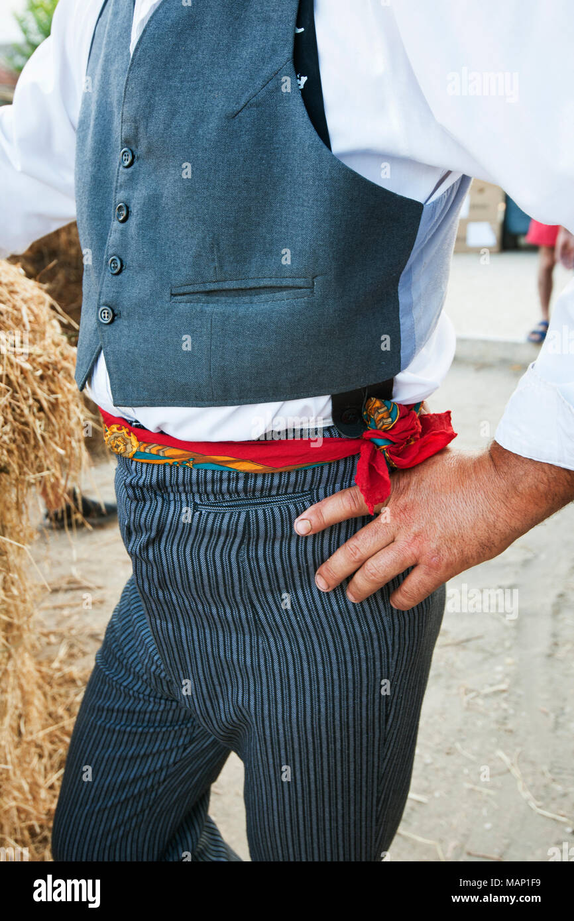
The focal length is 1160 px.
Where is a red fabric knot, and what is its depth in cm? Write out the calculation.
Location: (401, 450)
Endpoints: (358, 486), (449, 410)
Span in pixels = √((449 - 358)² + (486 - 410)²) = 119 px
Actual span ≈ 11.4 cm
Distance = focal length × actual span / span in pixels = 1160 × 11.4 / 119 = 111.1 cm
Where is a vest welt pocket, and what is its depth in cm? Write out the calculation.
Location: (243, 290)
Endpoints: (170, 294), (313, 286)
Span in pixels = √((313 - 170)² + (294 - 286)²) = 143 px
Actual span ≈ 12.8 cm
Distance = focal length × actual span / span in pixels = 1160 × 12.8 / 143 = 103.8 cm
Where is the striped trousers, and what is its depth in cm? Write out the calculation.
Location: (244, 680)
Endpoints: (226, 860), (259, 474)
Span in pixels = √((259 - 226)² + (860 - 474)²) = 387 px
Actual span ≈ 39.3 cm
Distance = focal length × actual span / span in pixels = 1160 × 39.3 / 387 = 117.8 cm
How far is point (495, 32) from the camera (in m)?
0.901
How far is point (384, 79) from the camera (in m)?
0.959
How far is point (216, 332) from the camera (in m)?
1.037
